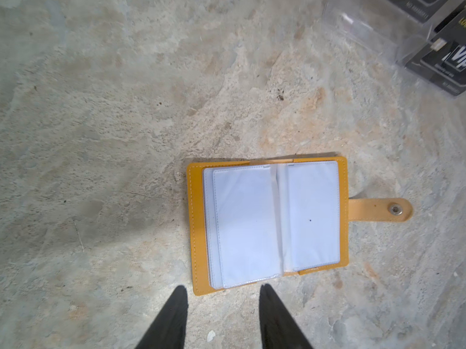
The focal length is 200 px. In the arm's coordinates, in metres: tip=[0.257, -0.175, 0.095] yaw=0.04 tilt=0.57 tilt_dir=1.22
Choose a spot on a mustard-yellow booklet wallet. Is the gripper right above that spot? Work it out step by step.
Mustard-yellow booklet wallet: pixel (270, 215)
Where the gripper would land: (202, 245)
Gap right in the image ≈ 0.062 m
Gap up in the image ≈ 0.021 m
Image right, in the arm's axes = (cos(yaw), sin(yaw)) = (cos(0.04), sin(0.04)) = (0.999, 0.040)
Image up, in the arm's axes = (-sin(yaw), cos(yaw)) = (-0.040, 0.999)
Move = gap right × image right + gap up × image up = 0.062 × (0.999, 0.040) + 0.021 × (-0.040, 0.999) = (0.061, 0.023) m
New position = tip + move = (0.257, -0.175) + (0.061, 0.023) = (0.318, -0.152) m
Distance to move = √(0.061² + 0.023²) = 0.065 m
Lined up (within 0.02 m)? 0.065 ≥ 0.02, so no
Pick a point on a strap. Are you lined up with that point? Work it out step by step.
Strap: pixel (391, 209)
Where the gripper would land: (202, 245)
Gap right in the image ≈ 0.171 m
Gap up in the image ≈ 0.026 m
Image right, in the arm's axes = (cos(yaw), sin(yaw)) = (cos(0.04), sin(0.04)) = (0.999, 0.040)
Image up, in the arm's axes = (-sin(yaw), cos(yaw)) = (-0.040, 0.999)
Move = gap right × image right + gap up × image up = 0.171 × (0.999, 0.040) + 0.026 × (-0.040, 0.999) = (0.170, 0.033) m
New position = tip + move = (0.257, -0.175) + (0.170, 0.033) = (0.427, -0.142) m
Distance to move = √(0.170² + 0.033²) = 0.173 m
Lined up (within 0.02 m)? 0.173 ≥ 0.02, so no
